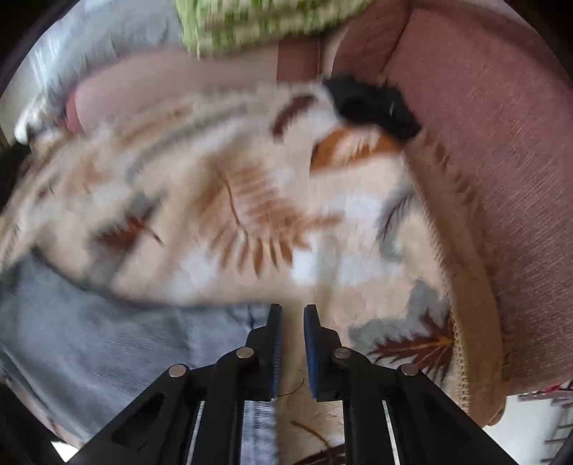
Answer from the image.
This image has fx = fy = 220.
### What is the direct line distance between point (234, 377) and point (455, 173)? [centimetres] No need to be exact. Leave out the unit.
36

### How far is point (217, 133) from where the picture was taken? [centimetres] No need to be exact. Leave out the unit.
27

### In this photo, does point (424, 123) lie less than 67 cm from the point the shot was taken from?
yes

